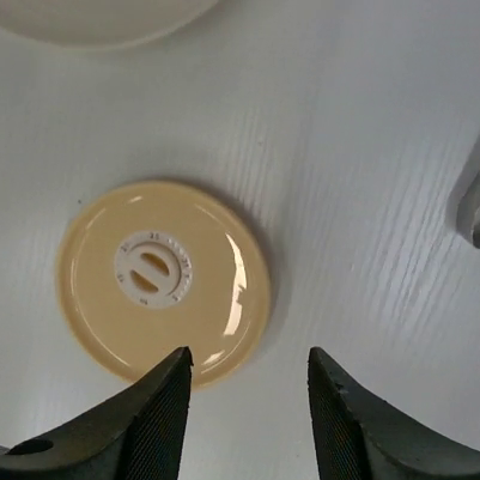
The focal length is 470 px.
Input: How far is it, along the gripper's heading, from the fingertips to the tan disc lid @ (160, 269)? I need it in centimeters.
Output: 8.4 centimeters.
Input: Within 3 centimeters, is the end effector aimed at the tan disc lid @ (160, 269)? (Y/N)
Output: N.
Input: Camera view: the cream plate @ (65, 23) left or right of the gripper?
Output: Left.
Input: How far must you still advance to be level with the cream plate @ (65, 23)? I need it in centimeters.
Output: 14.9 centimeters.
